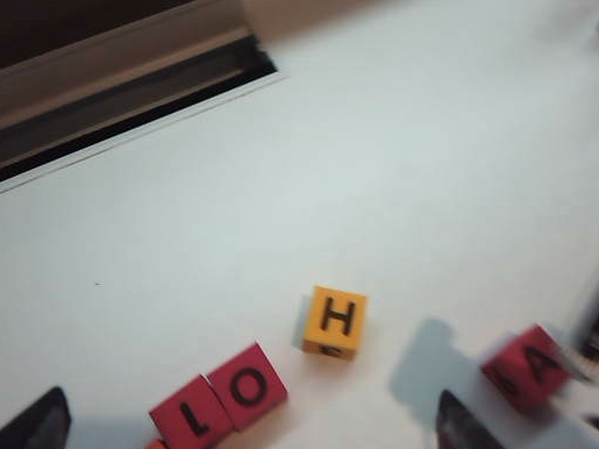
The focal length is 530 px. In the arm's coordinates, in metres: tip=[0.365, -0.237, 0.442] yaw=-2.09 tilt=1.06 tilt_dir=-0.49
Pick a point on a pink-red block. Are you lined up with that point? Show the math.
Pink-red block: at (527, 371)
Going straight down, the gripper lands: below the picture
Gap right in the picture ~ 0.188 m
Gap up in the picture ~ 0.097 m
Picture right, in the arm's axes = (cos(yaw), sin(yaw)) = (cos(-2.09), sin(-2.09)) = (-0.496, -0.868)
Picture up, in the arm's axes = (-sin(yaw), cos(yaw)) = (0.868, -0.496)
Move = gap right * picture right + gap up * picture up = 0.188 * (-0.496, -0.868) + 0.097 * (0.868, -0.496) = (-0.009, -0.211) m
Target = tip + move = (0.365, -0.237) + (-0.009, -0.211) = (0.356, -0.448) m
Distance to move = sqrt((-0.009)**2 + (-0.211)**2) = 0.211 m
Lined up (within 0.02 m)? 0.211 >= 0.02, so no
